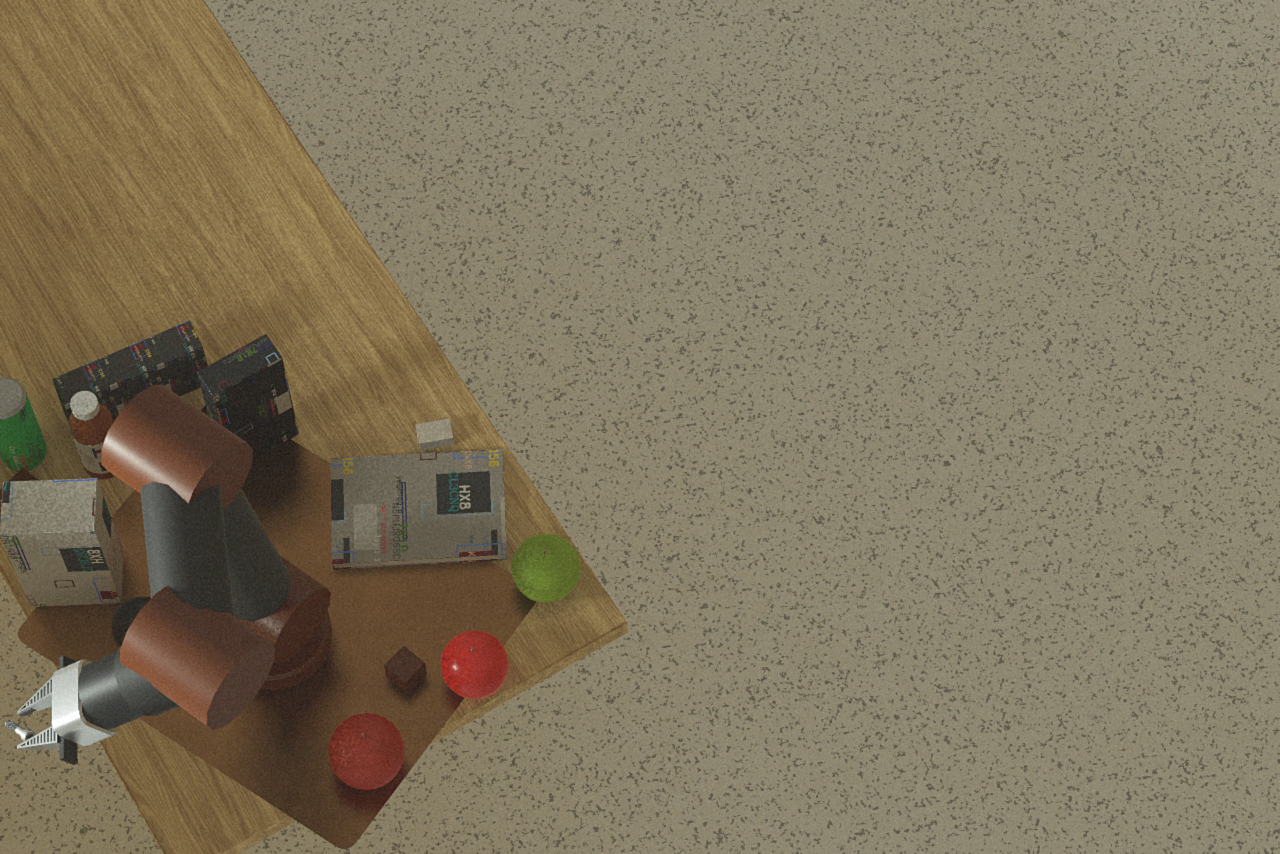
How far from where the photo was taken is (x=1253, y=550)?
4055mm

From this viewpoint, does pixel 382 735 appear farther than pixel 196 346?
No

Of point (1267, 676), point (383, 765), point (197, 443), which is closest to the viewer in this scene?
point (197, 443)

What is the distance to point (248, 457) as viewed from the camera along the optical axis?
2.846 meters

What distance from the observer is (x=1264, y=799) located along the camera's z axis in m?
3.886

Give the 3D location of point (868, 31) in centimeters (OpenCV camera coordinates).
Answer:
(34.0, -58.8, 446.1)

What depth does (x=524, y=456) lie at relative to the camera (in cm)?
412.7

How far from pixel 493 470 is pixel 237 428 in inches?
11.48

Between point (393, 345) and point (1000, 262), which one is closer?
point (393, 345)

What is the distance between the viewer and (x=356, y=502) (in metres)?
3.381

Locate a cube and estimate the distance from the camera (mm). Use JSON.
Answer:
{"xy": [405, 669], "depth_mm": 3265}

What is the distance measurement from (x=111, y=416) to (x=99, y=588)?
19.4cm

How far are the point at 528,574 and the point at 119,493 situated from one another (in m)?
0.490

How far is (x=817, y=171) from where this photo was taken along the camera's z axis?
4.345 m

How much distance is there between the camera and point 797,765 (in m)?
3.911

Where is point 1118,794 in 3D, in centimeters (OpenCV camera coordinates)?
(62.0, 47.6, 389.0)

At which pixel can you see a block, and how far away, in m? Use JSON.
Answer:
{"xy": [434, 434], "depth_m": 3.418}

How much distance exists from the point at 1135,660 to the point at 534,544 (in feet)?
3.434

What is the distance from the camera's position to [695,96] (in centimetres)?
440.7
